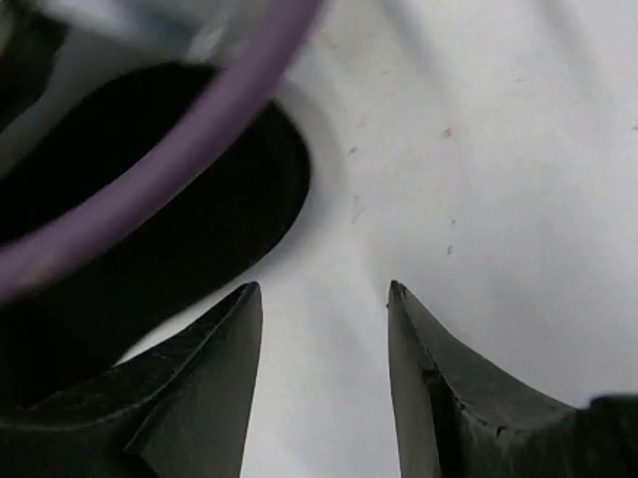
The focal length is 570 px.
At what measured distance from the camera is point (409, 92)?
183mm

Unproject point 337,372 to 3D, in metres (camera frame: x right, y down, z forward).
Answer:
(0.007, 0.051, 0.218)

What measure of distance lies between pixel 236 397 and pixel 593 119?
0.134m

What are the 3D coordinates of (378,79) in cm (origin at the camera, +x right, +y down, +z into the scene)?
(1.9, -5.2, 18.4)

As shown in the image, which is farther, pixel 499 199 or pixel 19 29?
pixel 499 199

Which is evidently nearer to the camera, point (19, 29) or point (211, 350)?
point (211, 350)

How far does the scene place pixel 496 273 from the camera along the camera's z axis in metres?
0.192

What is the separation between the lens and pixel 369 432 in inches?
8.73

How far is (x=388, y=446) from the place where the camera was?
0.222m

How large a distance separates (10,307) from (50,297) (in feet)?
0.047

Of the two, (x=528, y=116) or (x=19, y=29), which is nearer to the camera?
(x=19, y=29)

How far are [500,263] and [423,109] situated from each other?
58 millimetres

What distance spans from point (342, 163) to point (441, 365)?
113mm

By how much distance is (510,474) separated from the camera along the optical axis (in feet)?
0.157

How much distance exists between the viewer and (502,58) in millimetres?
173

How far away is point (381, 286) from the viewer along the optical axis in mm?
204

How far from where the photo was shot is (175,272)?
21.8 centimetres

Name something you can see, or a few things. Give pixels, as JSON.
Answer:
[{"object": "purple cable", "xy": [157, 173]}]
